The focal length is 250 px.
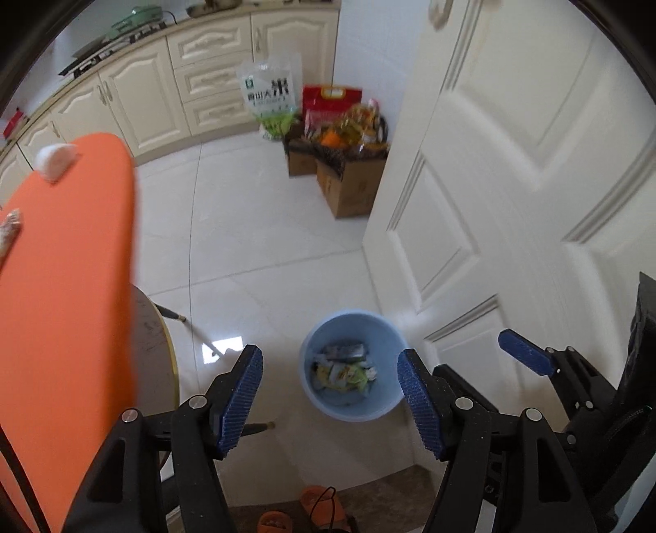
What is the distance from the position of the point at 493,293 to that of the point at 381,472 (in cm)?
69.3

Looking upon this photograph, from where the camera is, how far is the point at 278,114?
1.15m

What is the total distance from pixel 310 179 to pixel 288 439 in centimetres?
105.7

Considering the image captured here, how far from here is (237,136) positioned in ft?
4.30

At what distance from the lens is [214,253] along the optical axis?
0.96 metres

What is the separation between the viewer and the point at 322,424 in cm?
71.4

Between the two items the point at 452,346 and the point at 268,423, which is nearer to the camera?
the point at 452,346

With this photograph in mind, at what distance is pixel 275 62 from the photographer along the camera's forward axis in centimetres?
93.1

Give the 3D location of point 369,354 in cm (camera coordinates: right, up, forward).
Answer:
(11.3, -20.4, 69.2)

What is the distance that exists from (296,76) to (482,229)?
4.078ft

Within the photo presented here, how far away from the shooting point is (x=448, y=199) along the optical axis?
34.4 centimetres

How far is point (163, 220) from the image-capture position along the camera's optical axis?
1.02 metres

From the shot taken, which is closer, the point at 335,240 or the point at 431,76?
the point at 431,76

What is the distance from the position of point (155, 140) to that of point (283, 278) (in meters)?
1.22

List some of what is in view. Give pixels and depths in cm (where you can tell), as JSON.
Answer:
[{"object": "orange tabletop", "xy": [70, 287]}, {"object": "cabinets", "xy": [172, 90], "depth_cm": 93.0}, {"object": "white door", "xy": [513, 185], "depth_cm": 21.2}, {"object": "pale tiled floor", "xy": [254, 230], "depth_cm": 101.6}, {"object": "white wad", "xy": [55, 160]}, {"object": "blue bin", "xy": [353, 367], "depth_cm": 70.6}]

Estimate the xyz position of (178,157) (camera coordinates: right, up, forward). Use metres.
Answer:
(-0.873, 0.716, 1.229)

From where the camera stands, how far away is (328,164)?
0.84m

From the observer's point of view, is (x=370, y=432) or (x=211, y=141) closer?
(x=370, y=432)
